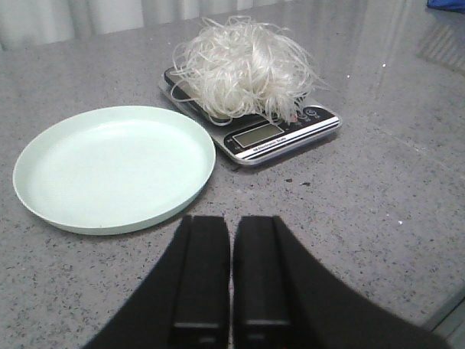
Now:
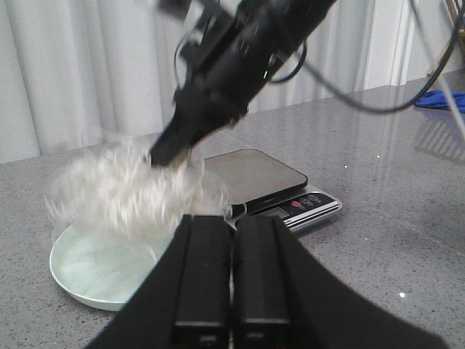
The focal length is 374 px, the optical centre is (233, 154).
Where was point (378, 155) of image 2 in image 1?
[383, 64]
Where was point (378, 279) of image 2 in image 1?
[376, 204]
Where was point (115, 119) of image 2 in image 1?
[86, 9]
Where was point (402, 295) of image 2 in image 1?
[400, 222]
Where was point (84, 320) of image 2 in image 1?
[55, 243]
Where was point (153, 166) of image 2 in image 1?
moved
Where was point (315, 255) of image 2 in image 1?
[309, 176]
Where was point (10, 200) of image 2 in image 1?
out of view
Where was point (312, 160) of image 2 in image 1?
[311, 67]
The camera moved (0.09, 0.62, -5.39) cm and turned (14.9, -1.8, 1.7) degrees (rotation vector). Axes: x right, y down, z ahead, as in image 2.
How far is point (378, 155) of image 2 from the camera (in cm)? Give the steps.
In image 1: (383, 64)
Lens distortion: small
Without the rotation = (383, 64) rotated by (-14.9, 1.8, -1.7) degrees = (391, 158)
Disparity in x = 391 − 378 = 13 px
Pixels from centre = 391 − 233 = 158 px
Depth = (focal length × move right − pixels from centre × move ahead) / disparity = (374 × 0.09 − 158 × (-5.39)) / 13 = (33.66 − (-851.62)) / 13 = 885.28 / 13 = 68.1 cm
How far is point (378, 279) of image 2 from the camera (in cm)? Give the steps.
In image 1: (376, 204)
Lens distortion: small
Without the rotation = (376, 204) rotated by (-14.9, 1.8, -1.7) degrees = (404, 305)
Disparity in x = 404 − 378 = 26 px
Pixels from centre = 404 − 233 = 171 px
Depth = (focal length × move right − pixels from centre × move ahead) / disparity = (374 × 0.09 − 171 × (-5.39)) / 26 = (33.66 − (-921.69)) / 26 = 955.35 / 26 = 36.7 cm
